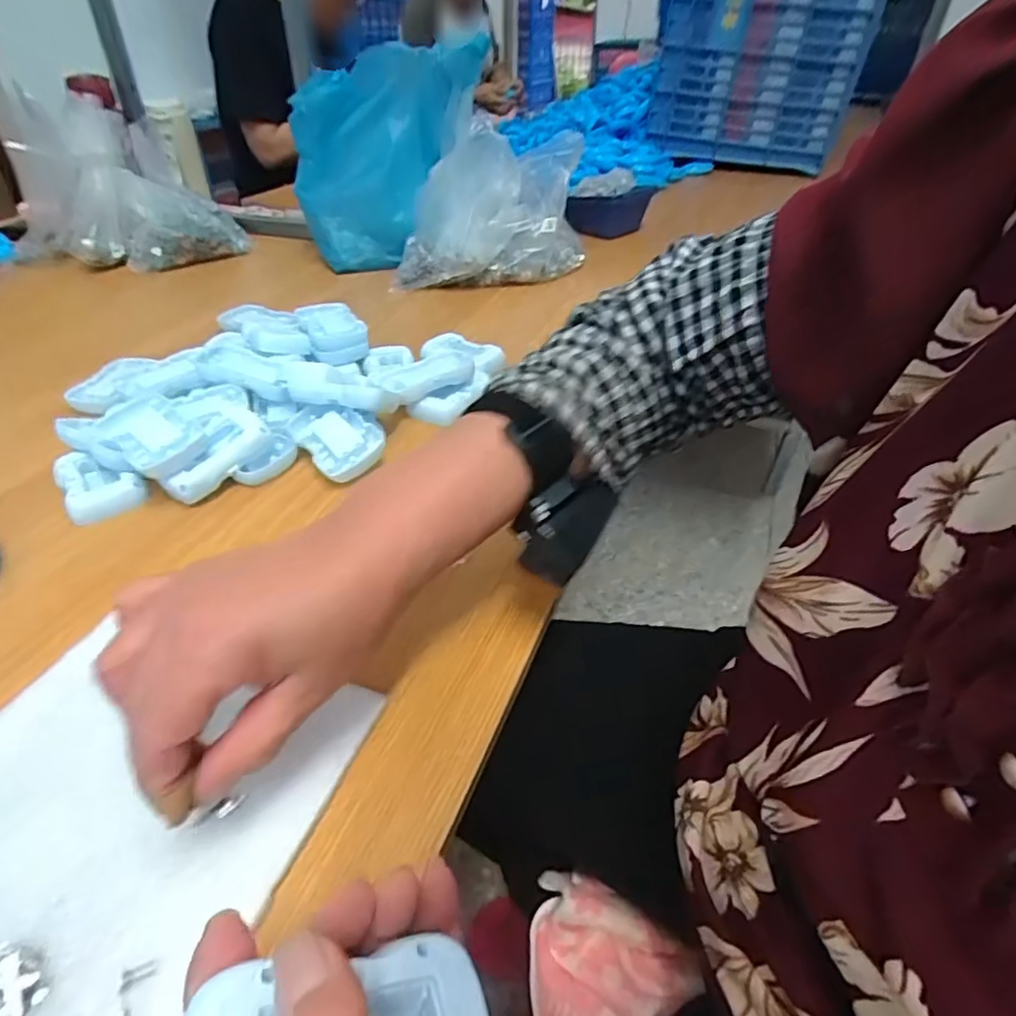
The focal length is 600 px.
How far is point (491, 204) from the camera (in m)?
0.743
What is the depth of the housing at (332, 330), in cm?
62.7
